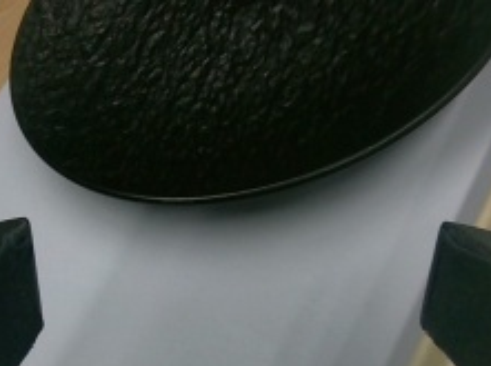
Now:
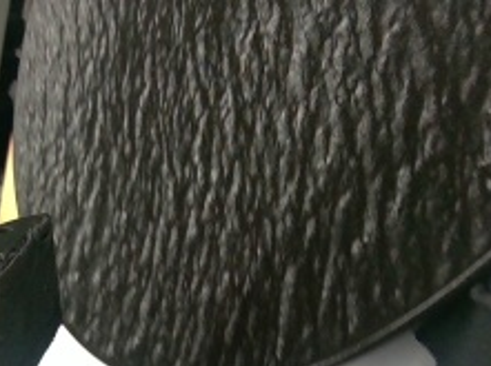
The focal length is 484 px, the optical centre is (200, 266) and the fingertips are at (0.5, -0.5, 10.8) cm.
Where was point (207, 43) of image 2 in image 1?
[221, 21]
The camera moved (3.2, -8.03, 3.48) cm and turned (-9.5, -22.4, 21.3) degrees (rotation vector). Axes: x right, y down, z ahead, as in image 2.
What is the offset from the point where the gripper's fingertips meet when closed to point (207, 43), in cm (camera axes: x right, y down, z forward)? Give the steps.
Match in image 1: (221, 21)
Lens distortion: small
Without the rotation = (221, 21) rotated by (9.5, 22.4, -21.3) degrees = (304, -136)
Parallax in y = -136 - 43 = -179 px
Pixels from centre = -136 - 266 = -402 px
Depth = (focal length * move down - pixels from centre * move ahead) / parallax = (484 * (-8.03) - (-402) * 3.48) / (-179) = (-3886.52 - (-1398.96)) / (-179) = -2487.56 / (-179) = 13.9 cm
Right of the camera = (x - centre x) * depth / focal length = (207 - 200) * 13.9 / 484 = 0.2 cm
Down from the camera = (y - centre y) * depth / focal length = (43 - 266) * 13.9 / 484 = -6.4 cm
Offset = (right, down, depth) - fingertips = (0.2, -6.4, 13.9) - (0.5, -0.5, 10.8) = (-0.3, -5.9, 3.1) cm
Between the fingers? no
